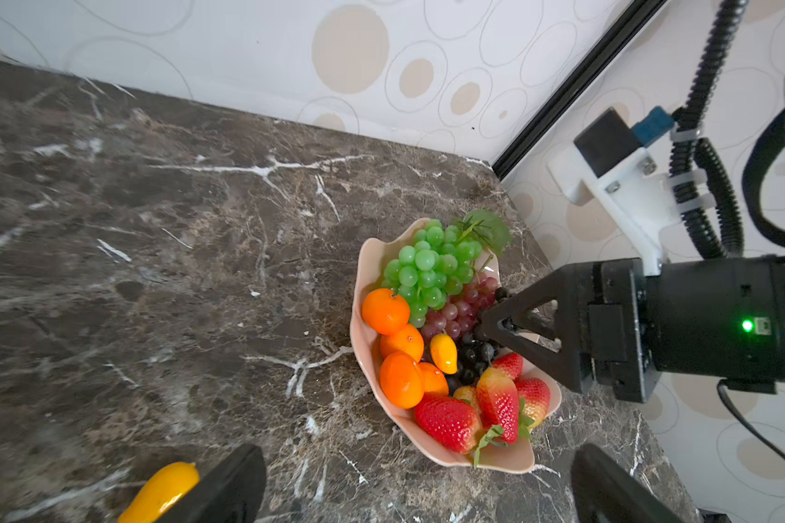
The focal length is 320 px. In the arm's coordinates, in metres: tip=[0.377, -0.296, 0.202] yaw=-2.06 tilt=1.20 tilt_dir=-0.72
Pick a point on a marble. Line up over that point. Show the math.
Marble: at (171, 225)
Spot straight below the gripper: (275, 516)
Gap right in the picture ≈ -0.141 m
Gap up in the picture ≈ 0.195 m
Picture right, in the arm's axes = (cos(yaw), sin(yaw)) = (cos(-2.06), sin(-2.06)) = (-0.470, -0.883)
Picture up, in the arm's axes = (-sin(yaw), cos(yaw)) = (0.883, -0.470)
Move = gap right * picture right + gap up * picture up = -0.141 * (-0.470, -0.883) + 0.195 * (0.883, -0.470) = (0.238, 0.033) m
New position = tip + move = (0.377, -0.296) + (0.238, 0.033) = (0.615, -0.263) m
Distance to move = sqrt(0.238^2 + 0.033^2) = 0.240 m
Already lined up (within 0.02 m)? 0.240 >= 0.02, so no
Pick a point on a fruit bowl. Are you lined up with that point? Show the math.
Fruit bowl: at (511, 458)
Spot straight below the gripper: (275, 516)
Gap right in the picture ≈ 0.173 m
Gap up in the picture ≈ 0.039 m
Picture right, in the arm's axes = (cos(yaw), sin(yaw)) = (cos(-2.06), sin(-2.06)) = (-0.470, -0.883)
Picture up, in the arm's axes = (-sin(yaw), cos(yaw)) = (0.883, -0.470)
Move = gap right * picture right + gap up * picture up = 0.173 * (-0.470, -0.883) + 0.039 * (0.883, -0.470) = (-0.047, -0.171) m
New position = tip + move = (0.377, -0.296) + (-0.047, -0.171) = (0.330, -0.467) m
Distance to move = sqrt((-0.047)^2 + (-0.171)^2) = 0.177 m
Lined up (within 0.02 m)? 0.177 >= 0.02, so no
